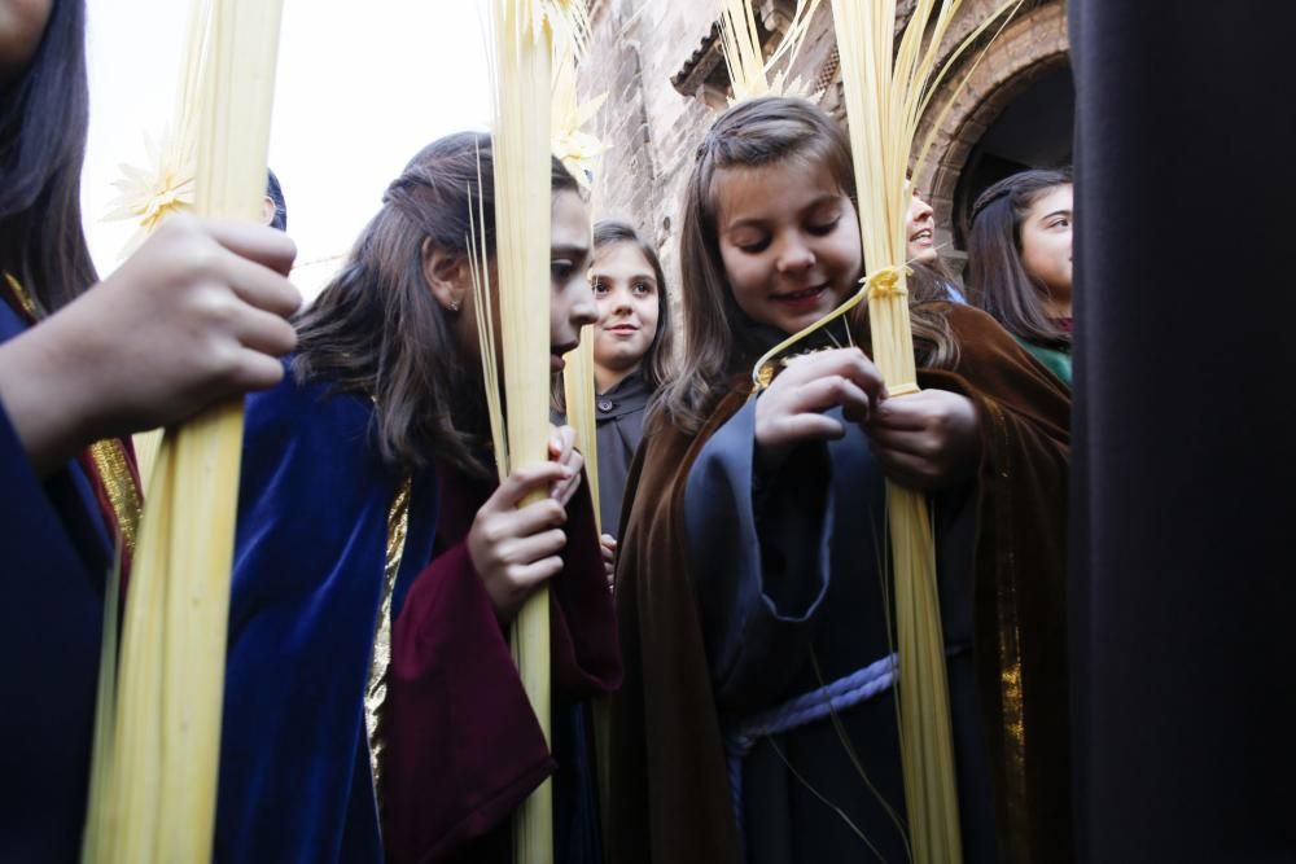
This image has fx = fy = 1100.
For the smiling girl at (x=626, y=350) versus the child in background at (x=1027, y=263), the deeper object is the smiling girl.
